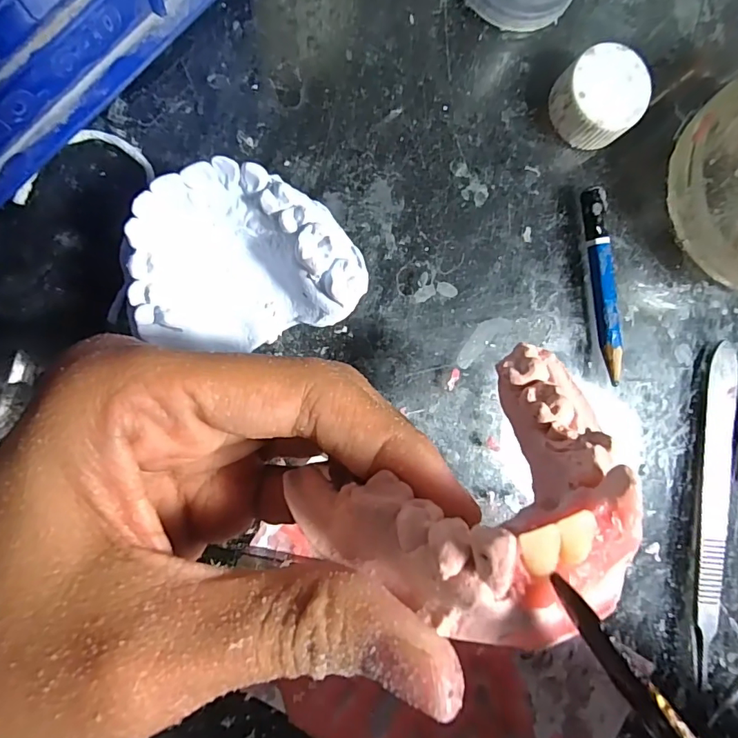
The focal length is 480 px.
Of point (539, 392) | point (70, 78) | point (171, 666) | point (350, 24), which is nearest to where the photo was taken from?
point (171, 666)

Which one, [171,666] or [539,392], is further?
[539,392]

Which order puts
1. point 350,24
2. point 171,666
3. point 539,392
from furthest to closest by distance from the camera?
point 350,24
point 539,392
point 171,666

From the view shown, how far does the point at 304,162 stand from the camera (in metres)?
0.161

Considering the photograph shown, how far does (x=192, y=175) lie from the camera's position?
12.9cm

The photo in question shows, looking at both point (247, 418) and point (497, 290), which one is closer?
point (247, 418)

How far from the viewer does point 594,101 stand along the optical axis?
155mm

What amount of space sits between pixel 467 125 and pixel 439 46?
2.9 cm

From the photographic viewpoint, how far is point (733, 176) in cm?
14.5

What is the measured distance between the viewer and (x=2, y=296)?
146mm

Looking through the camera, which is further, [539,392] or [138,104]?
[138,104]

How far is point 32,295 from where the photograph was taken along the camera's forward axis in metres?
0.146

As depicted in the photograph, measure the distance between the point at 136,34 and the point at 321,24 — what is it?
0.189 feet

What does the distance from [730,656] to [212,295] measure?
0.221 m

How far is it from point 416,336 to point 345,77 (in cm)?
8.9

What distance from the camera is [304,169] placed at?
0.527 feet

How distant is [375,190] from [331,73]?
0.134 ft

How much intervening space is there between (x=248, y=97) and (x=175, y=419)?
0.117 meters

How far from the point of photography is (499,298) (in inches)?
6.59

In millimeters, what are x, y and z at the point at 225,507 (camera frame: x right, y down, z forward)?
(-34, 33, 116)

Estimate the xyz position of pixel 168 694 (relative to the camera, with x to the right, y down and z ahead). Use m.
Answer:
(-0.032, 0.051, 0.076)

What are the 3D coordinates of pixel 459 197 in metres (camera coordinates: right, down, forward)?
(0.031, -0.059, 0.168)

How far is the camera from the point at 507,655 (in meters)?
0.165
